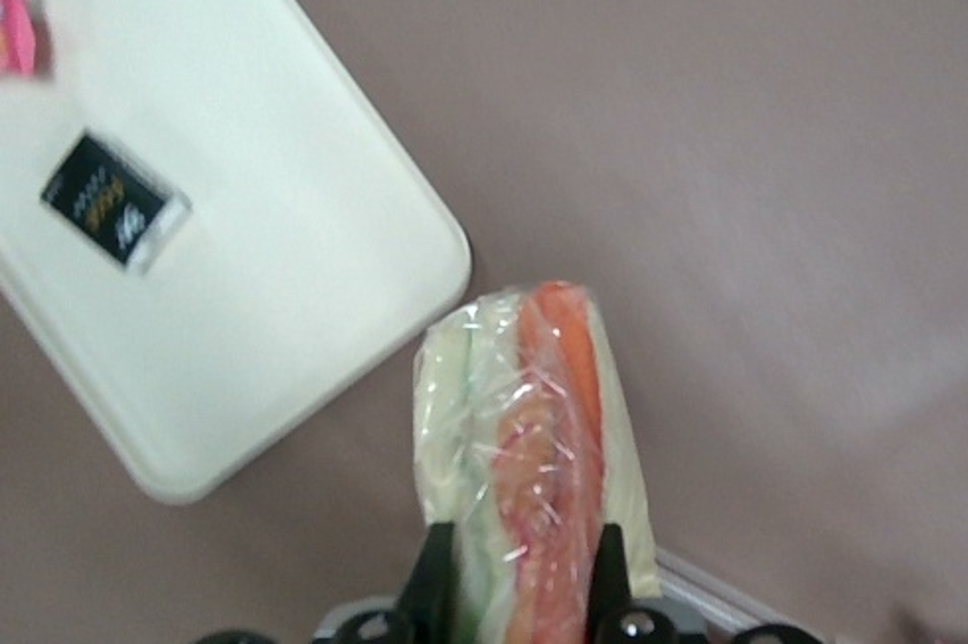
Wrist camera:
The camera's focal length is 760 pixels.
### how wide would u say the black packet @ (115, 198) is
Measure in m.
Approximately 0.053 m

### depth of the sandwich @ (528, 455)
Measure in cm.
Approximately 15.9 cm

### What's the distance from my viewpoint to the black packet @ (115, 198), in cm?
Approximately 46.2 cm

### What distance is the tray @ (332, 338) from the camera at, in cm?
Approximately 47.7 cm

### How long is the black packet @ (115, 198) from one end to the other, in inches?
Approximately 2.9 in

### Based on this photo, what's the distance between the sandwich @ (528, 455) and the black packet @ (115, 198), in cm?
Approximately 41.9 cm

